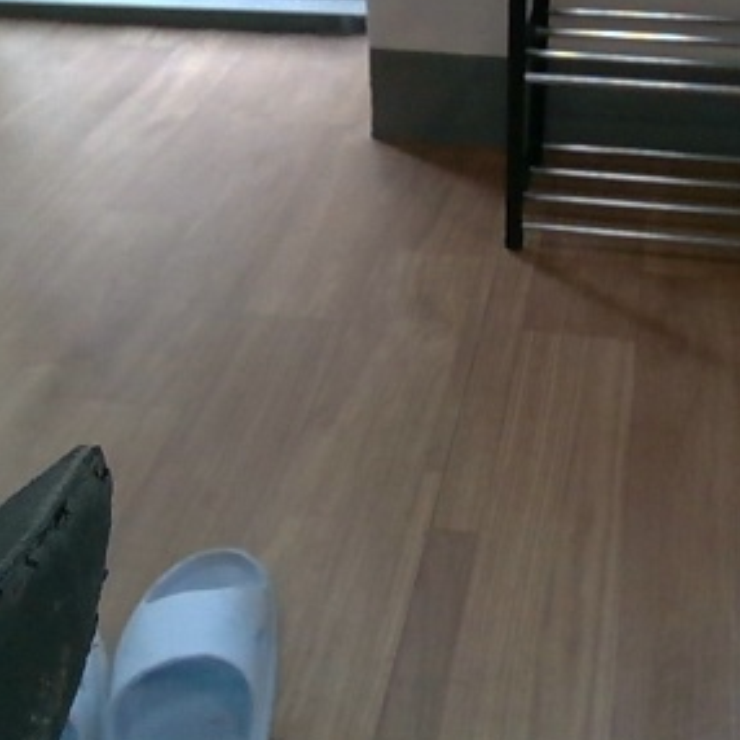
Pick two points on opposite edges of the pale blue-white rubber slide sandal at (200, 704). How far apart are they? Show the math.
Physical size ≈ 9.4 cm
Edges: (110, 701), (273, 707)
Size in pixels = √((273 − 110)² + (707 − 701)²) = 163 px
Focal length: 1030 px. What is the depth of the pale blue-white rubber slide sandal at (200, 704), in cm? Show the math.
Depth = focal length × physical size / size in pixels = 1030 × 9.4 / 163 = 59.4 cm
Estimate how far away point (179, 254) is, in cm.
104.7
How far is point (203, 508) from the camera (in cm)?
76.5
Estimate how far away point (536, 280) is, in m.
1.01
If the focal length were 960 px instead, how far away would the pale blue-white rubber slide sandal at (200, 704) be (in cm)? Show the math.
Depth = focal length × physical size / size in pixels = 960 × 9.4 / 163 = 55.4 cm
